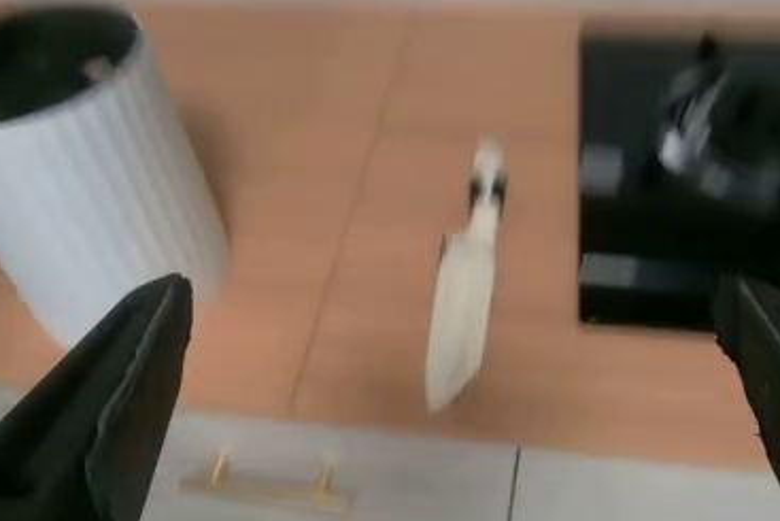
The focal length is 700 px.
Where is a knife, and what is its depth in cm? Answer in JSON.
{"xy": [466, 300], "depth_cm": 47.2}
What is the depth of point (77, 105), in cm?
40.0
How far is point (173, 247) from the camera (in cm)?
47.8
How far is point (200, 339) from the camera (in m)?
0.470
